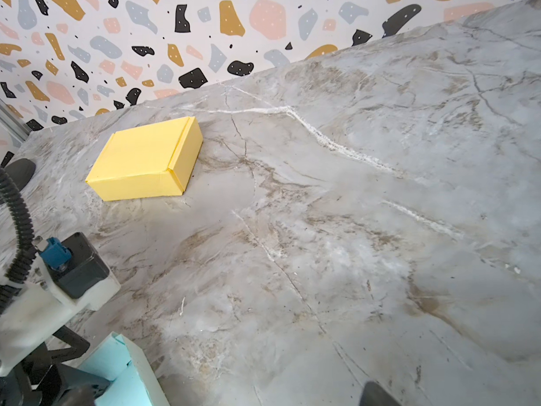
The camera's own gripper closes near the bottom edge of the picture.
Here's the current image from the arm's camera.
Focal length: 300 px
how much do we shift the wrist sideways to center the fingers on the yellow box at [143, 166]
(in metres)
Left: 0.106 m.
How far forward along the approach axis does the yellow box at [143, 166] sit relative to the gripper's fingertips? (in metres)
Approx. 0.330 m.
